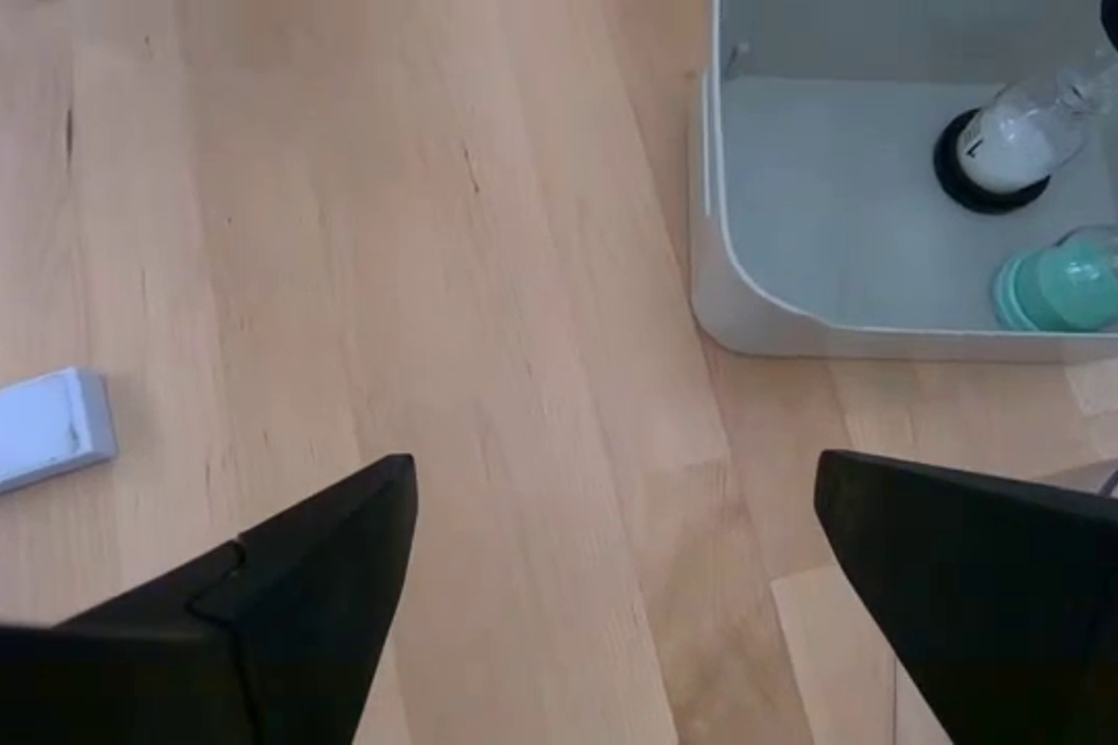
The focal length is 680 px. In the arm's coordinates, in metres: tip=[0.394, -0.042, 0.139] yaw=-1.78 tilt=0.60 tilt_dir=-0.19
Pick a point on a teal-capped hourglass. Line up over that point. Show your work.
Teal-capped hourglass: at (1077, 286)
Going straight down, the gripper lands at: (594, 515)
Error right in the picture ~ 0.175 m
Error up in the picture ~ 0.081 m
Picture right, in the arm's axes = (cos(yaw), sin(yaw)) = (cos(-1.78), sin(-1.78)) = (-0.208, -0.978)
Picture up, in the arm's axes = (-sin(yaw), cos(yaw)) = (0.978, -0.208)
Move = error right * picture right + error up * picture up = 0.175 * (-0.208, -0.978) + 0.081 * (0.978, -0.208) = (0.043, -0.188) m
Target = tip + move = (0.394, -0.042) + (0.043, -0.188) = (0.437, -0.230) m
Length of the move = sqrt(0.043**2 + (-0.188)**2) = 0.193 m
Already lined up (within 0.02 m)? 0.193 >= 0.02, so no
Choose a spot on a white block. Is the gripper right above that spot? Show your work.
White block: at (19, 435)
Going straight down, the gripper lands at: (594, 515)
Error right in the picture ~ -0.210 m
Error up in the picture ~ 0.027 m
Picture right, in the arm's axes = (cos(yaw), sin(yaw)) = (cos(-1.78), sin(-1.78)) = (-0.208, -0.978)
Picture up, in the arm's axes = (-sin(yaw), cos(yaw)) = (0.978, -0.208)
Move = error right * picture right + error up * picture up = -0.210 * (-0.208, -0.978) + 0.027 * (0.978, -0.208) = (0.070, 0.200) m
Target = tip + move = (0.394, -0.042) + (0.070, 0.200) = (0.464, 0.158) m
Length of the move = sqrt(0.070**2 + 0.200**2) = 0.212 m
Lined up (within 0.02 m)? 0.212 >= 0.02, so no
